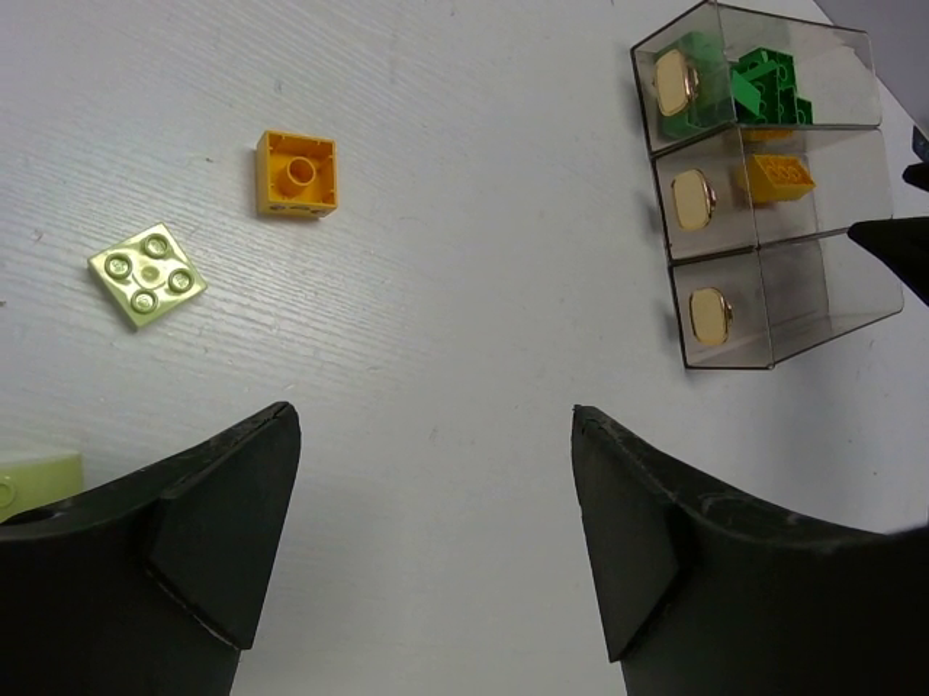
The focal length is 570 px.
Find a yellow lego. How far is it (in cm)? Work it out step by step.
Location: (295, 166)
Endpoints: (296, 135), (296, 215)
Apparent size = 215 − 135 = 80 px
True size ≈ 3.5 cm
Distance from the camera = focal length × true size ÷ apparent size = 570 × 3.5 ÷ 80 = 24.9 cm
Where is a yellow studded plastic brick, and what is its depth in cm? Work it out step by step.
Location: (147, 271)
Endpoints: (123, 242), (171, 309)
Apparent size = √((171 − 123)² + (309 − 242)²) = 82 px
True size ≈ 3.1 cm
Distance from the camera = focal length × true size ÷ apparent size = 570 × 3.1 ÷ 82 = 21.5 cm
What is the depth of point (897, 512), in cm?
59.3
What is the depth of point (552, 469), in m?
0.35
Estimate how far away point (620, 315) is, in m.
0.39
